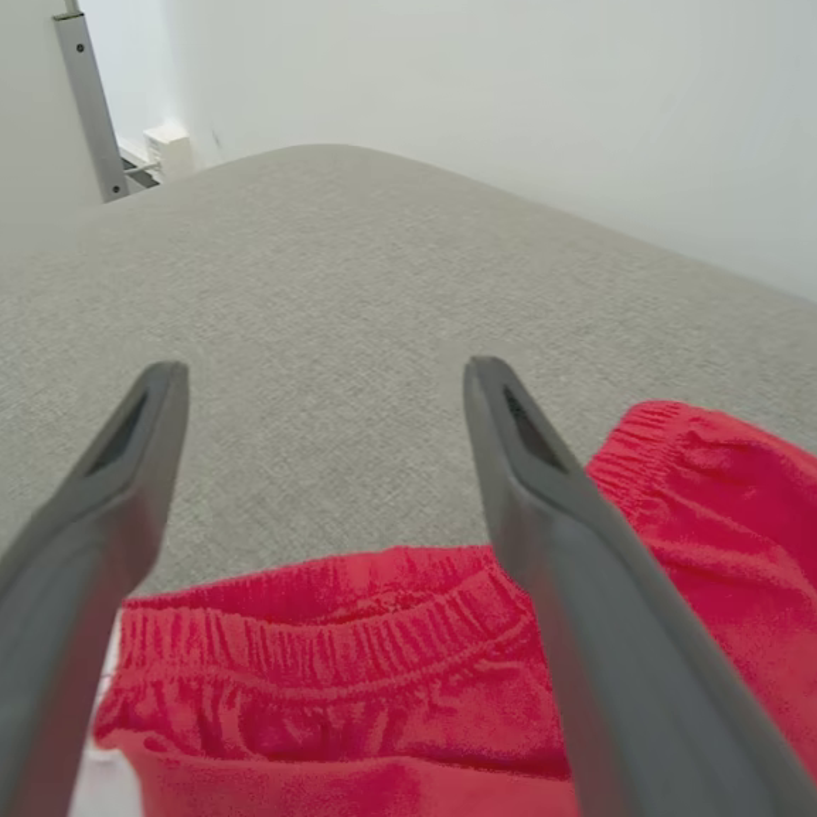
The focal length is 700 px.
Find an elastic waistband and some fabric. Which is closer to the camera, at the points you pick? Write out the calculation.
Elastic waistband: at (339, 623), depth ≈ 17.5 cm
Fabric: at (320, 269), depth ≈ 37.6 cm
Comparison: 17.5 < 37.6
Closer to the camera: elastic waistband
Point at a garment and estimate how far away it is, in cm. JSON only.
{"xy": [332, 684], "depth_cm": 16.5}
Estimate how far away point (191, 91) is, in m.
1.044
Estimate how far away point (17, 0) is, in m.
0.912
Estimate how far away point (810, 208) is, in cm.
46.7
